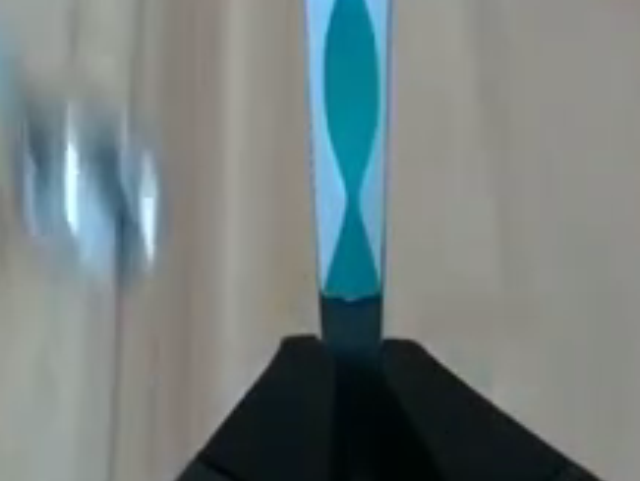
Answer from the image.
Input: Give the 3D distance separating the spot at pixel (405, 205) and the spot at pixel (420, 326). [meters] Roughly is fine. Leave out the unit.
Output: 0.04
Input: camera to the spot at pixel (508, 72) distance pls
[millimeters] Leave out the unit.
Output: 321
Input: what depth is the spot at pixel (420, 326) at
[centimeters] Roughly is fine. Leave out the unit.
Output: 28
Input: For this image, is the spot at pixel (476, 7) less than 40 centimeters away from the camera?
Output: yes
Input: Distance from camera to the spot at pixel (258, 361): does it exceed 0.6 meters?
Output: no
